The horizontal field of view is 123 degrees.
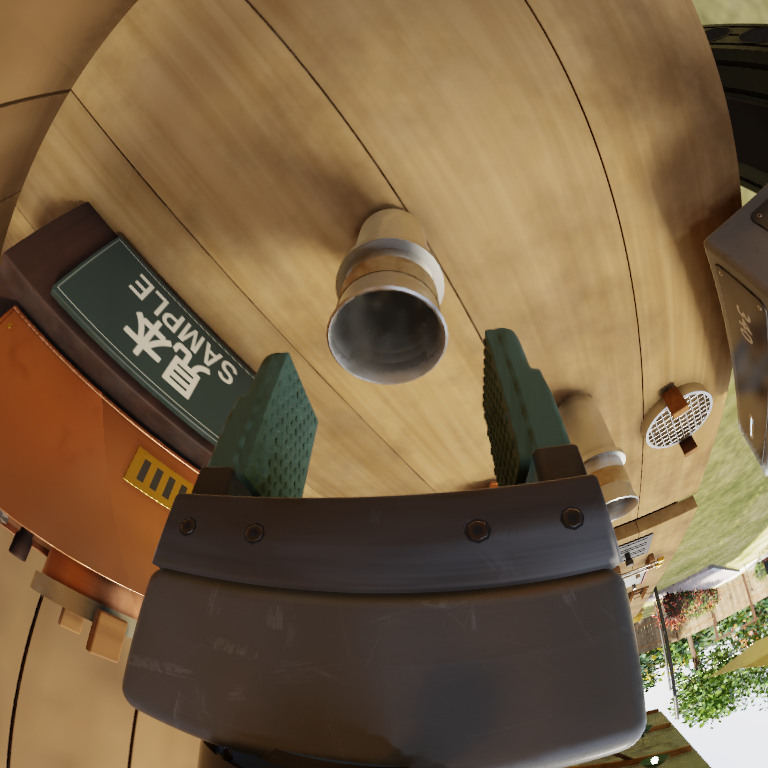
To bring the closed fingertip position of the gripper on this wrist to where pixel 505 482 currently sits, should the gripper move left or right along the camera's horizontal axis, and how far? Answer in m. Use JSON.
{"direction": "right", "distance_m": 0.031}

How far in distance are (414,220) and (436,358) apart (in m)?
0.11

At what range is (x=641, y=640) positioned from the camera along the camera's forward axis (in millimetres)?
9239

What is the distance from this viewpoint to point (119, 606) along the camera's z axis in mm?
165

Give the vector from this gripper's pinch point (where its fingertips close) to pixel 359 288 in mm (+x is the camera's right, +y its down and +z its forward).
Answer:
(-12, -35, 3)

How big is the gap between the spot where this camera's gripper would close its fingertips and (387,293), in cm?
10.2

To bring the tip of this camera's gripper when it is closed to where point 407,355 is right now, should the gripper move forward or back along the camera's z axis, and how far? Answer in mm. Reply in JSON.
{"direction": "forward", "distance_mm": 37}

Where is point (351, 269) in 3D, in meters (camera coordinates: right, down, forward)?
(-0.015, -0.054, 0.164)

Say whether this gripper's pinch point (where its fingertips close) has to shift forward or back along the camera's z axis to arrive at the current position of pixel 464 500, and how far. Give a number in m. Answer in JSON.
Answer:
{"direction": "back", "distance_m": 0.068}

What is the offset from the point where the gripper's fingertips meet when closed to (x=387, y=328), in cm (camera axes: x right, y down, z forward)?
(-0.1, -2.8, 5.8)

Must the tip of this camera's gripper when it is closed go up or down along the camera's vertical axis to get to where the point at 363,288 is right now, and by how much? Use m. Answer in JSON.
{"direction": "up", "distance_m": 0.035}

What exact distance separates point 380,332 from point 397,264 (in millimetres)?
46

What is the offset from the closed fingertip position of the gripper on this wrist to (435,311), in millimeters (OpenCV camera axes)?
(17, -27, 4)

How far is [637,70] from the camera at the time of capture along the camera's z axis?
0.425ft

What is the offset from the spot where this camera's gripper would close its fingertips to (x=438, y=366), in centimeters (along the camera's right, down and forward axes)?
(4.6, -1.4, 18.5)

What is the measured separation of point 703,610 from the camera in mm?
5693

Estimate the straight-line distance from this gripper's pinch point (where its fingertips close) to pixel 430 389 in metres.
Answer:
0.21

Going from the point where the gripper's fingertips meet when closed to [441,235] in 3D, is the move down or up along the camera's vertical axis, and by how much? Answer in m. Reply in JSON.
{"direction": "up", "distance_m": 0.103}

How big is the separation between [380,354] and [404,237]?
0.191ft

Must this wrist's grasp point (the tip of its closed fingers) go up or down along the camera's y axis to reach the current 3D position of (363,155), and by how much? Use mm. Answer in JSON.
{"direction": "up", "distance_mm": 145}
